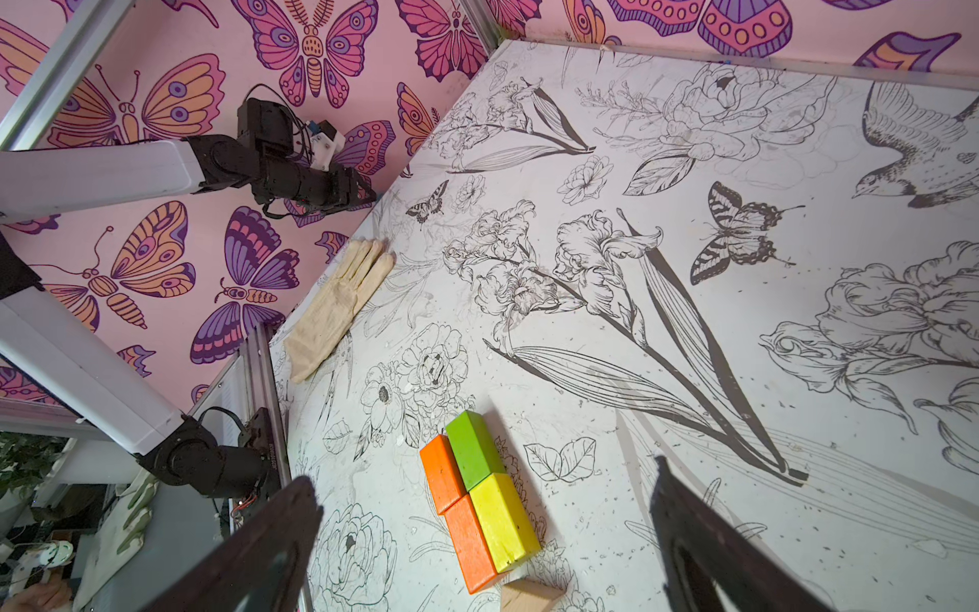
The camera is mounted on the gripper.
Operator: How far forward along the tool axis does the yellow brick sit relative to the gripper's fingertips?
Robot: Roughly 111 millimetres.
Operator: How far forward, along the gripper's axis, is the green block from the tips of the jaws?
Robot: Roughly 162 millimetres.
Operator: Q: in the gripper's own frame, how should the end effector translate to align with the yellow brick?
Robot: Right 18 millimetres / down 183 millimetres.
